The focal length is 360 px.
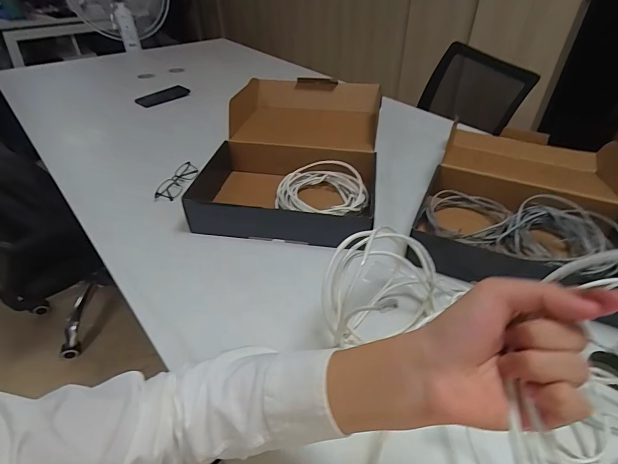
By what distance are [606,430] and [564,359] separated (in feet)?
1.022

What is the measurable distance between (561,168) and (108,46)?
209.1 cm

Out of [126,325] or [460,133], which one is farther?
[126,325]

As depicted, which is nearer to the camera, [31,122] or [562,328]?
[562,328]

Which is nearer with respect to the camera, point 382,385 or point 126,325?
point 382,385

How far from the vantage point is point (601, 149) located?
0.815 metres

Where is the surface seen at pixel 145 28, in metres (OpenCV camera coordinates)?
(-0.936, -1.175, 2.115)

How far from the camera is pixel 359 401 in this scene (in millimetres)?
245

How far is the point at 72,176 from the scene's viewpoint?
4.972ft

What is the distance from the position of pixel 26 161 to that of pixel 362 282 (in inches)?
41.72

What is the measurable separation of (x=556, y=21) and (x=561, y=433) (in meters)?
1.586

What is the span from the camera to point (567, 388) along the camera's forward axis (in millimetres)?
190

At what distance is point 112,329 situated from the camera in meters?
1.582

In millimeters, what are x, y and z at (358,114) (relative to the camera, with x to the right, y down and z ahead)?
(136, -318, 969)

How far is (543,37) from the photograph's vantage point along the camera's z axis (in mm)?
1411

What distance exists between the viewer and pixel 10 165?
105.3cm

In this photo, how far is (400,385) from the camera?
23.0cm

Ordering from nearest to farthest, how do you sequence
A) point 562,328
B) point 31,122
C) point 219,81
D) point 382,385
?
1. point 562,328
2. point 382,385
3. point 219,81
4. point 31,122

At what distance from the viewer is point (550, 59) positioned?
144.4 centimetres

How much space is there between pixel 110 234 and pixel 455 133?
4.579 ft

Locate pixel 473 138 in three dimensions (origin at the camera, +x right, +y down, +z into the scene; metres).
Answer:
(0.435, -0.246, 0.923)

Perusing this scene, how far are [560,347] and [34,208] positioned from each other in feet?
4.186

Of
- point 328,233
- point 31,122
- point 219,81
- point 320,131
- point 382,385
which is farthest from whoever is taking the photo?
point 31,122
